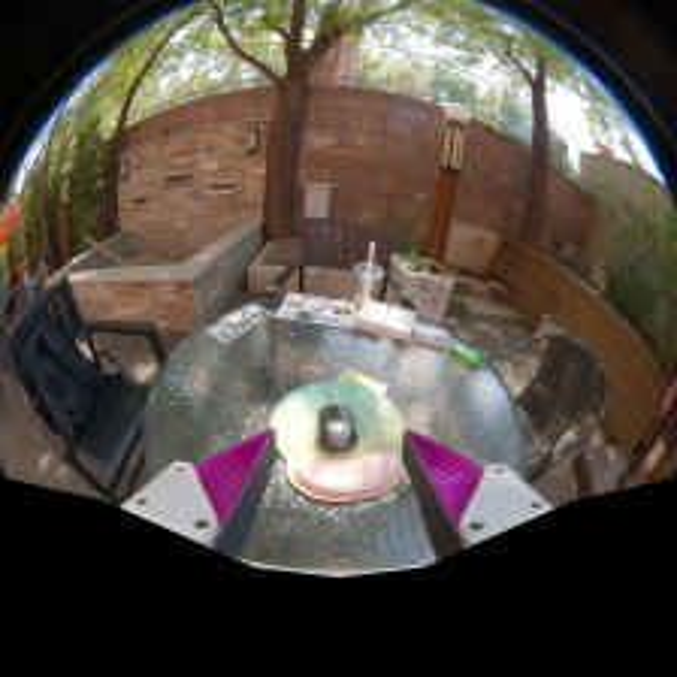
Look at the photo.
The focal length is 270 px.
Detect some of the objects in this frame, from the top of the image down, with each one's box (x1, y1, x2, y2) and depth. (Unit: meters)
1. lamp post: [423, 103, 471, 266], 1.990 m
2. black patio chair: [266, 221, 396, 299], 1.355 m
3. clear cup with straw: [354, 242, 384, 308], 0.735 m
4. stone planter: [390, 254, 453, 323], 1.914 m
5. sticker sheet: [275, 293, 357, 329], 0.736 m
6. green marker: [450, 342, 484, 366], 0.644 m
7. yellow sticky note: [338, 369, 387, 396], 0.543 m
8. round mouse pad: [272, 381, 405, 465], 0.440 m
9. computer mouse: [317, 405, 357, 450], 0.390 m

